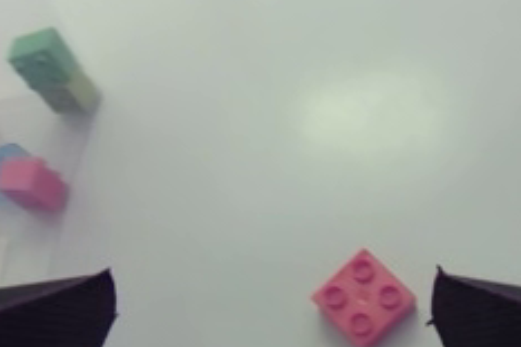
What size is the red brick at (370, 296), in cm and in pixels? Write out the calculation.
Actual size ≈ 3.2 cm
Endpoints: (337, 330), (392, 274)
Apparent size = √((392 - 337)² + (330 - 274)²) = 78 px
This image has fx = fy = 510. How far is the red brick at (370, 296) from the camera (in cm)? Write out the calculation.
Depth = focal length · actual size / apparent size = 510 · 3.2 / 78 = 20.9 cm
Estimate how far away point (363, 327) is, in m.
0.193
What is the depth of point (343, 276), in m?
0.207
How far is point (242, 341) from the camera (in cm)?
22.3
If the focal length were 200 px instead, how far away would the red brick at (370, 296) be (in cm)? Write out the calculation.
Depth = focal length · actual size / apparent size = 200 · 3.2 / 78 = 8.2 cm
